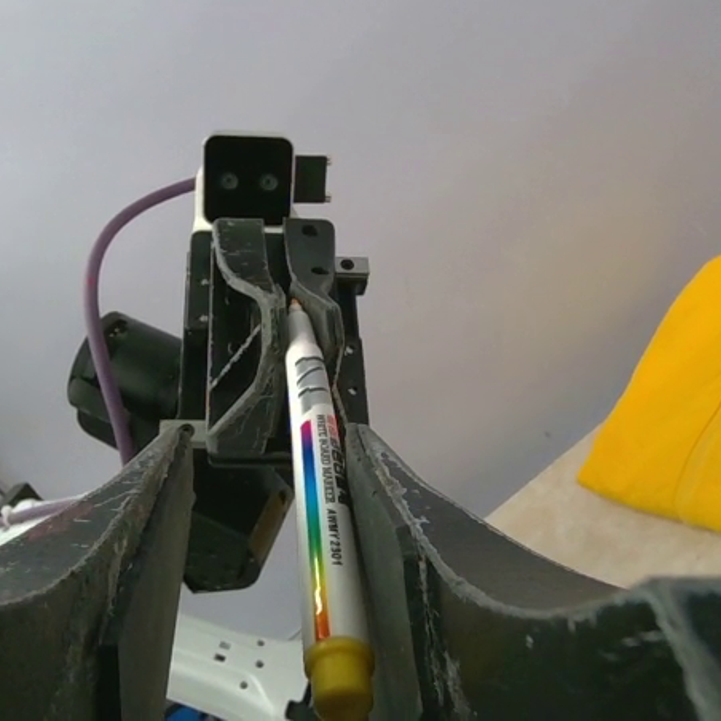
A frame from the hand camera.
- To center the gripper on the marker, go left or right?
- Right
